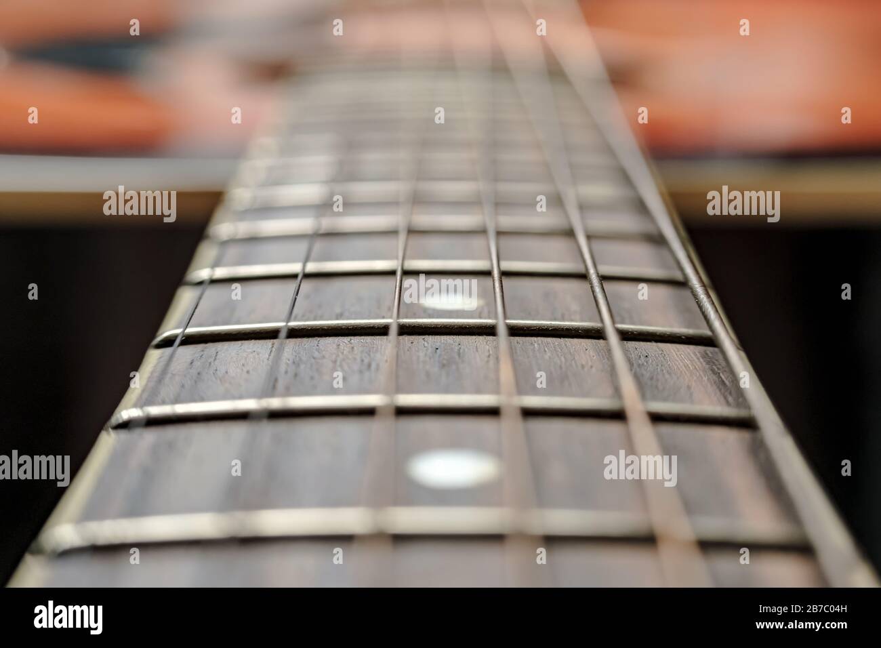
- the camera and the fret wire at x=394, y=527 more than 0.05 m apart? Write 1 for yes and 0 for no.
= 1
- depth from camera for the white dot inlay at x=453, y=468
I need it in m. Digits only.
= 0.075
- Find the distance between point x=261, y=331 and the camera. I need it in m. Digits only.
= 0.089
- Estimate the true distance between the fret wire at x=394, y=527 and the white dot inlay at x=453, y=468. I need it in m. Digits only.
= 0.006
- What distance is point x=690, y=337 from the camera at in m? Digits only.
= 0.089
